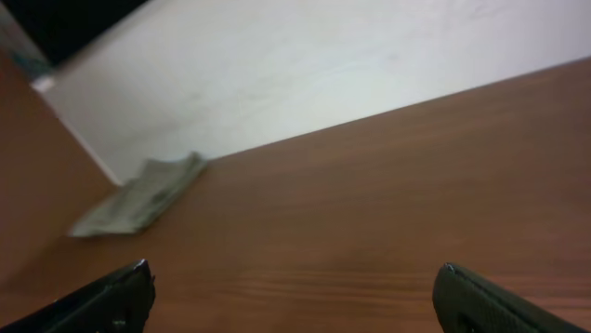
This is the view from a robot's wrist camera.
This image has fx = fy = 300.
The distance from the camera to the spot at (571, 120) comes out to 36 cm.
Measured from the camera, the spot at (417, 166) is 42 cm away.
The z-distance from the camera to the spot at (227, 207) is 57 cm.
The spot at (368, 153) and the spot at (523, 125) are 21 cm apart.
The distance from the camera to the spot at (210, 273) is 42 cm.
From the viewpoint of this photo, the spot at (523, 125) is 40 cm away.
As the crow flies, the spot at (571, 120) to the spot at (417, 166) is 18 cm.
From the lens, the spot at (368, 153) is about 51 cm away.
